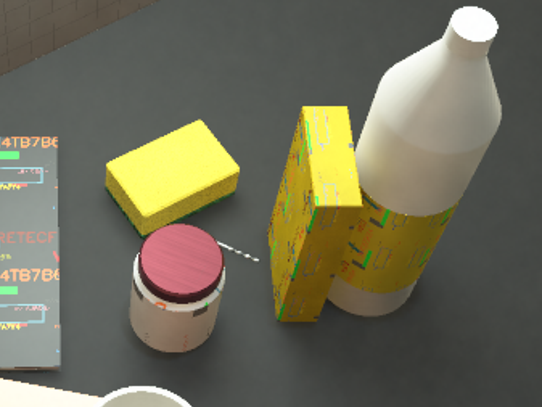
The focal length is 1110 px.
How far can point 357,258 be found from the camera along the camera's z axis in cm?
91.8

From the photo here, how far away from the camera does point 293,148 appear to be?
90.5 centimetres

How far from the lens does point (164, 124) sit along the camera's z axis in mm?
1068

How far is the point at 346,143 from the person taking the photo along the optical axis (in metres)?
0.858
